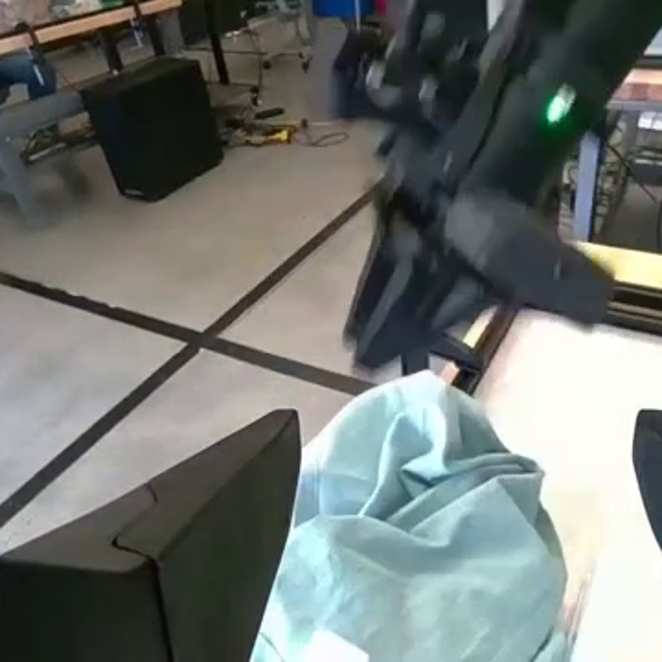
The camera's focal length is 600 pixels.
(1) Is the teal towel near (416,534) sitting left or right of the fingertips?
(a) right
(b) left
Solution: (b)
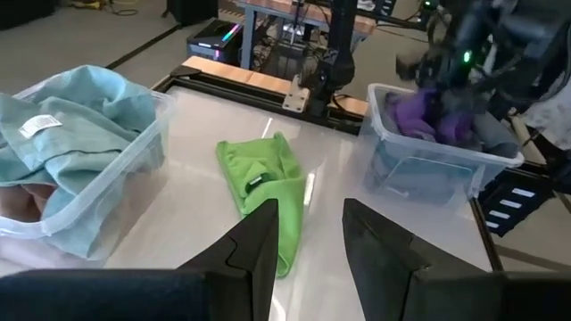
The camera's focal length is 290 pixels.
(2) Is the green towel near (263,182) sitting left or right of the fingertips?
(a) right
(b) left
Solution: (b)
